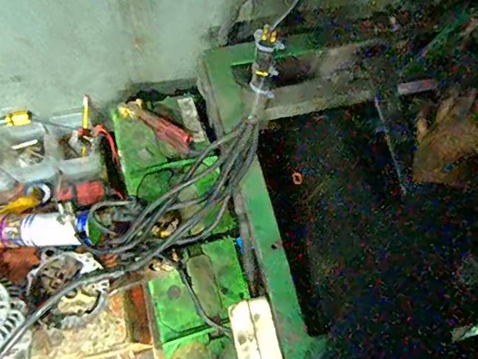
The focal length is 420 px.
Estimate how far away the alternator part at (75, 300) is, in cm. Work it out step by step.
Edge pixels: (25, 288), (109, 288)
Physical span ≈ 16.1 cm
Span in the image = 109 - 25 = 84 px
Distance from the camera = focal length * physical span / span in the image = 420 * 16.1 / 84 = 80.5 cm
